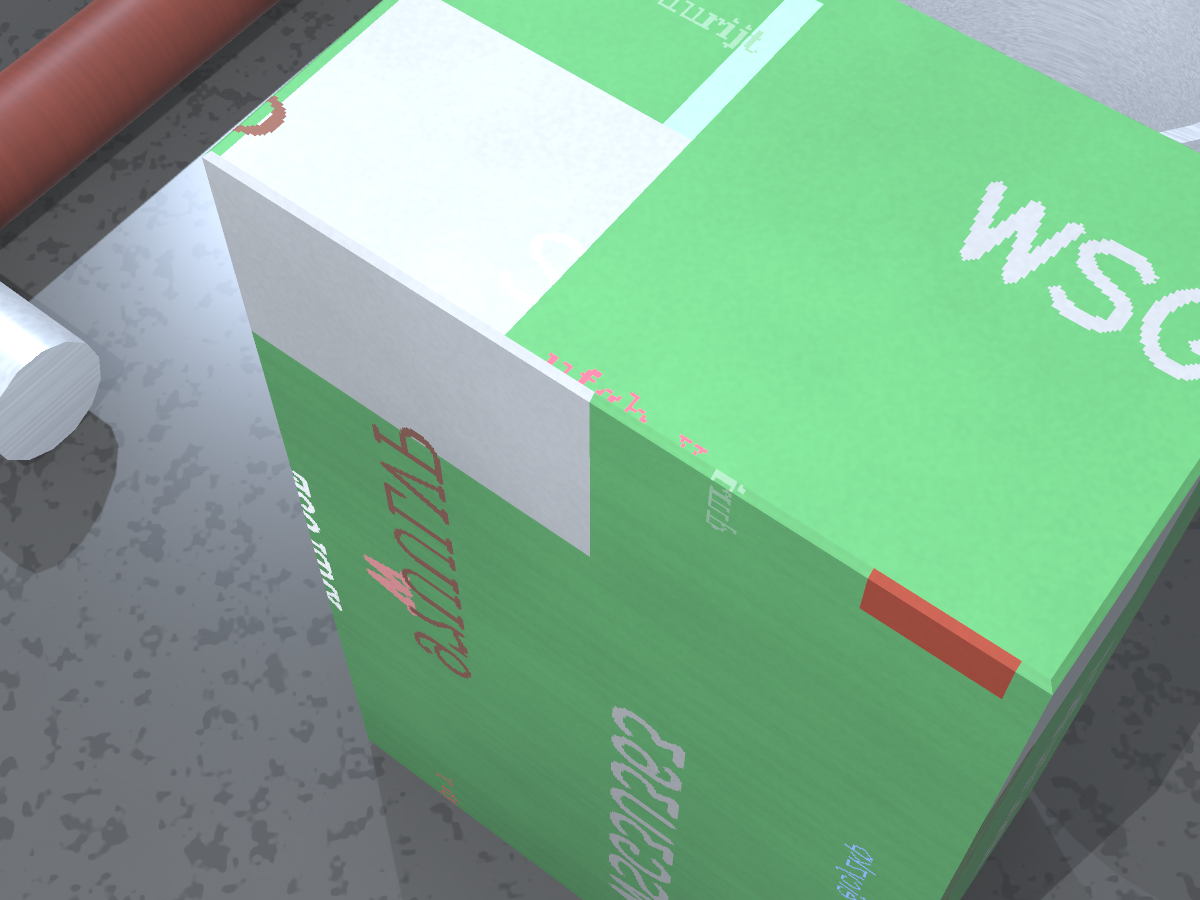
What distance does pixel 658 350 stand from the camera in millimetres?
165

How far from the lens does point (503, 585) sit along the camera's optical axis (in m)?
0.21

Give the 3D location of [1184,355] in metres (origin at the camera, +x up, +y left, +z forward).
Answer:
(0.009, -0.056, 0.165)

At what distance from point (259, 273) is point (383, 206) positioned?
0.02 m

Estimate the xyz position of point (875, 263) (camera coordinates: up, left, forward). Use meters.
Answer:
(0.018, -0.027, 0.171)

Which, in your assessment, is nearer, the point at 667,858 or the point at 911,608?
the point at 911,608

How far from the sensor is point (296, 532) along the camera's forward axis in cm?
33.4

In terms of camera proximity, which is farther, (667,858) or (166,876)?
(166,876)

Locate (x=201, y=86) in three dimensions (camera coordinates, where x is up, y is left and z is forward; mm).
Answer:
(83, 91, 396)

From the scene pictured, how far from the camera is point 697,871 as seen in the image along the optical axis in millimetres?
244

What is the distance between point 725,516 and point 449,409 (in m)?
0.04

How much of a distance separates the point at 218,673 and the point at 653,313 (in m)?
0.18

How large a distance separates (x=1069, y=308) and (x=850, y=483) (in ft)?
0.10

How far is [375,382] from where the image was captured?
0.19m

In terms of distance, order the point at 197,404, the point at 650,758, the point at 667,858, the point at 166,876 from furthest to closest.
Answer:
the point at 197,404
the point at 166,876
the point at 667,858
the point at 650,758

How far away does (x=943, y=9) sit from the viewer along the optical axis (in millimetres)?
362

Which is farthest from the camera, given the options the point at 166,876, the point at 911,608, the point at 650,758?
the point at 166,876

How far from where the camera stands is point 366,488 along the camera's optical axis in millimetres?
218

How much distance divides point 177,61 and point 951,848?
26.7 cm

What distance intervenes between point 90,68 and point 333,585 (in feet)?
0.54

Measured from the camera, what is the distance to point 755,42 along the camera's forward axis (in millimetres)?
187

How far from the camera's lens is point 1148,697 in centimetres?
31.7
